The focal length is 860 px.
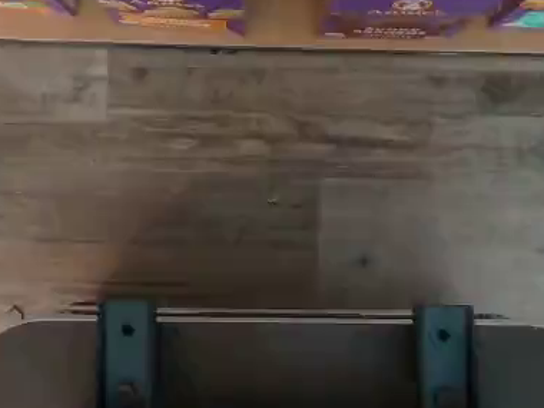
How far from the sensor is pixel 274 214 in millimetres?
991

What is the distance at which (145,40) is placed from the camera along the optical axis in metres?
0.92

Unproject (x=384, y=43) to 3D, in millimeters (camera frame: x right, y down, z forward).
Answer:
(119, -170, 925)

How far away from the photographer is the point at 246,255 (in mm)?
991

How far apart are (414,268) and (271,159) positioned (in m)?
0.20

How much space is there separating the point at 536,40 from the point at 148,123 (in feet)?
1.42

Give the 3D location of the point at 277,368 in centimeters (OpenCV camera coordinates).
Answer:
(0.4, 12.7, 67.0)

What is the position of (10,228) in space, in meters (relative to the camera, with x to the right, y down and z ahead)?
(-0.302, 0.028, 0.984)

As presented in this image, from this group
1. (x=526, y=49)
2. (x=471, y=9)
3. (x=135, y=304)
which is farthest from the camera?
(x=526, y=49)

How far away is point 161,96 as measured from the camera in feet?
3.23

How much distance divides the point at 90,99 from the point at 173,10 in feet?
0.72

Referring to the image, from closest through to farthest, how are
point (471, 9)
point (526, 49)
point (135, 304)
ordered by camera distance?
point (135, 304) < point (471, 9) < point (526, 49)

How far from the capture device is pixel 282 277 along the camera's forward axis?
0.99 metres

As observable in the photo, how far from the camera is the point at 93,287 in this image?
987mm

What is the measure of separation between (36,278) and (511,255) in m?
0.54

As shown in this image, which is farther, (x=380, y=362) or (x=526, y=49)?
(x=526, y=49)

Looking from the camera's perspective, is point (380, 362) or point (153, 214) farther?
point (153, 214)

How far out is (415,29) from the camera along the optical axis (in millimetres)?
853

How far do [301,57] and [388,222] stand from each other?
21.3 centimetres

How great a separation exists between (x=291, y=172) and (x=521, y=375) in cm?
39.8

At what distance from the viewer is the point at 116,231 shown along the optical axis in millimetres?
987

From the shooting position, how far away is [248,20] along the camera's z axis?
0.92 m
